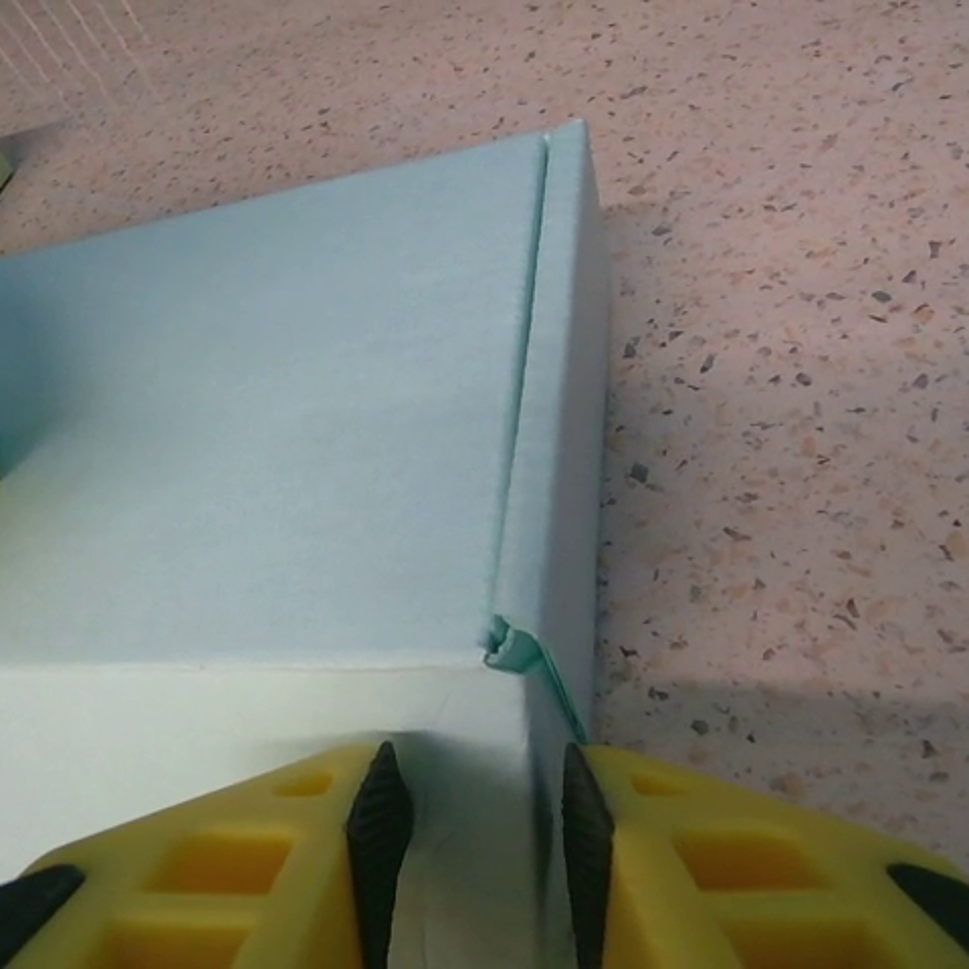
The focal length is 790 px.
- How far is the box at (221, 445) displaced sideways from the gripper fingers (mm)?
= 39 to the left
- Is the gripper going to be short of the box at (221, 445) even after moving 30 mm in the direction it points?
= Yes
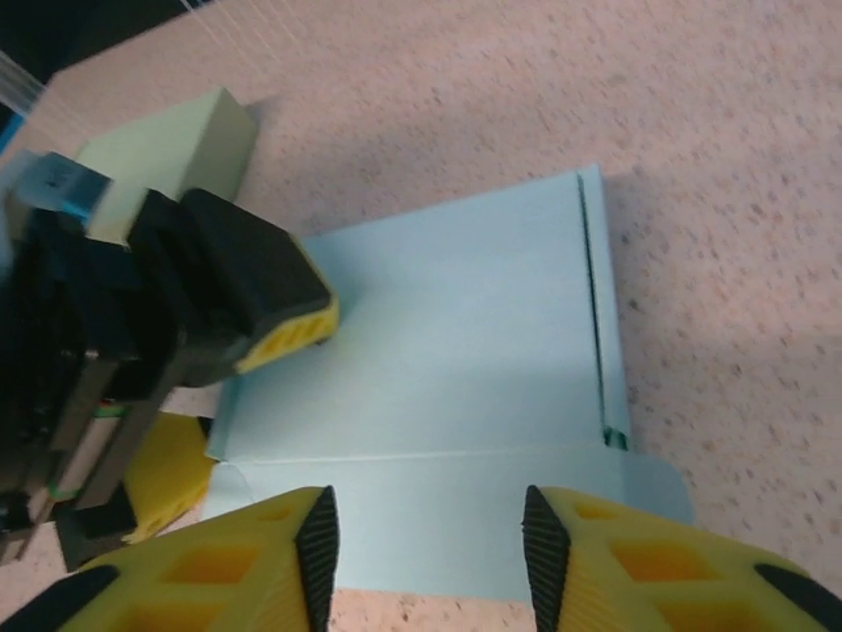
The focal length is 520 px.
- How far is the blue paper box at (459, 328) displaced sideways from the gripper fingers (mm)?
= 11 to the right
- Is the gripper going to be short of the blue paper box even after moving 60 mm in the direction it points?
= Yes
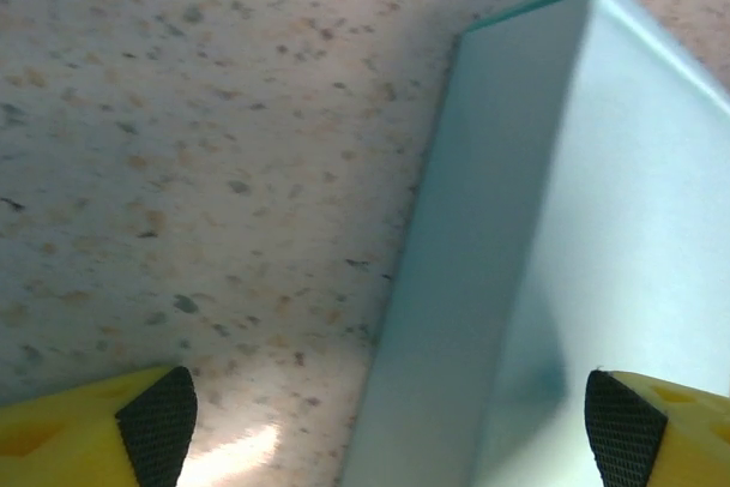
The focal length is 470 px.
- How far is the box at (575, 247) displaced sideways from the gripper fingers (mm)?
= 37 to the right
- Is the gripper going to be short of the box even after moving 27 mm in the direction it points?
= No
